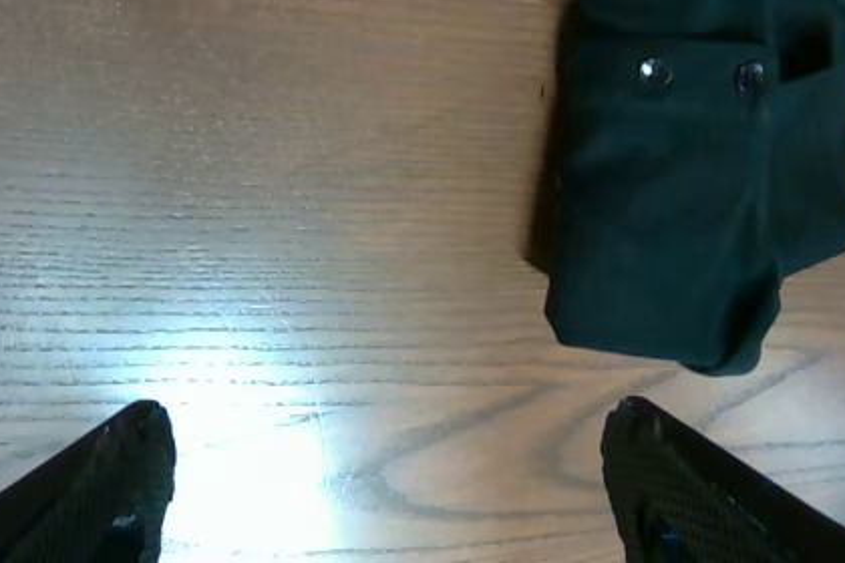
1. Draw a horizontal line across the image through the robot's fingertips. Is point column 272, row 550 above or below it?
Point column 272, row 550 appears below the robot's fingertips in the image.
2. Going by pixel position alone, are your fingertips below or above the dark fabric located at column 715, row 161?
The fingertips appear below the dark fabric located at column 715, row 161 in the camera image.
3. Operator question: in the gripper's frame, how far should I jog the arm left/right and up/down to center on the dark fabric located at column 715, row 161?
The in-plane displacement from the gripper axis to the dark fabric located at column 715, row 161 amounts to 0.133 meters right and 0.031 meters down.
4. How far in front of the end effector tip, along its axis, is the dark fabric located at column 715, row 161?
That'd be 0.177 meters.
